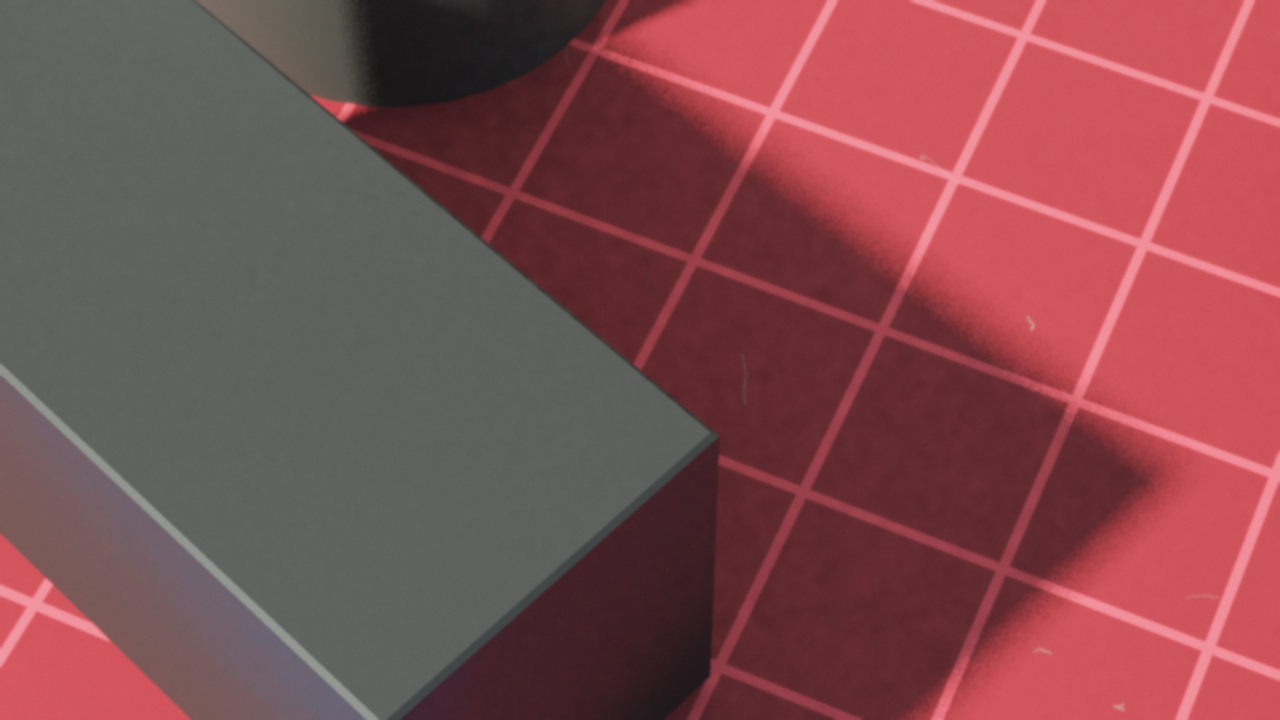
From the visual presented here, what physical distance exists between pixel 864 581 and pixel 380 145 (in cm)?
10.9

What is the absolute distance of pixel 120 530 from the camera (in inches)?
14.46

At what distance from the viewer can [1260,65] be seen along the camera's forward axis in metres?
0.473

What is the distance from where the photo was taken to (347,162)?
0.378 metres

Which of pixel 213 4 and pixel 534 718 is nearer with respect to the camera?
pixel 534 718

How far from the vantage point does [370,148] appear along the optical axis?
1.244 feet

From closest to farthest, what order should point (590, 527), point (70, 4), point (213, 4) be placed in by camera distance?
point (590, 527), point (70, 4), point (213, 4)

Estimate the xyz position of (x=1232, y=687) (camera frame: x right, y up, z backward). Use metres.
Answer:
(0.084, -0.047, -0.413)

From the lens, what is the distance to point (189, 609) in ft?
1.204

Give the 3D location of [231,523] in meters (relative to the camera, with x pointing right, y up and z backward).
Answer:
(-0.049, -0.020, -0.349)

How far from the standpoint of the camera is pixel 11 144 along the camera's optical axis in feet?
1.245

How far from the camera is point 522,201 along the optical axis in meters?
0.458

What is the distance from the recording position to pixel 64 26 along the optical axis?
39.0cm

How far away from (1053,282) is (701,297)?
0.055 metres

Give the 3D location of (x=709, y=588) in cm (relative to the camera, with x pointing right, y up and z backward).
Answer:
(0.9, -3.1, -38.9)

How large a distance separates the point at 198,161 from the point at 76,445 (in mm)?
44

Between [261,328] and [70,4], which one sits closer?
[261,328]

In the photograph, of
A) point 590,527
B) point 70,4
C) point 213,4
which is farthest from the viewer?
point 213,4

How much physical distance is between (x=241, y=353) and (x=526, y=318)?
3.6 cm

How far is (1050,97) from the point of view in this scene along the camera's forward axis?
0.469m

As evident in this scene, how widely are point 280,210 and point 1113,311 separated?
141 mm

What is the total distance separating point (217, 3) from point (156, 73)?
0.082 metres

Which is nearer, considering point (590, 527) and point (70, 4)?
point (590, 527)
